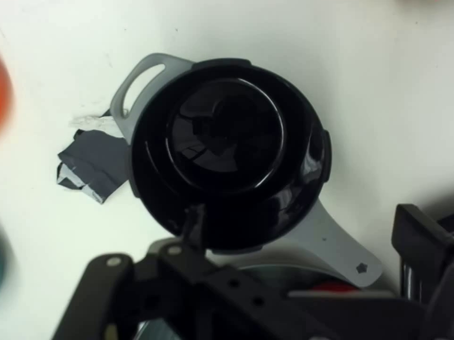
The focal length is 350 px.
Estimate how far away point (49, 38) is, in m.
0.251
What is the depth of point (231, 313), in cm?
8.3
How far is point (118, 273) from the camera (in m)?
0.102
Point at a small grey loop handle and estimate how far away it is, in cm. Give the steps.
Pixel: (176, 65)
Endpoints: (117, 124), (171, 55)
Apparent size = √((171 - 117)² + (124 - 55)²) = 88 px
Physical size ≈ 6.6 cm
Depth = focal length · physical size / apparent size = 350 · 6.6 / 88 = 26.2 cm
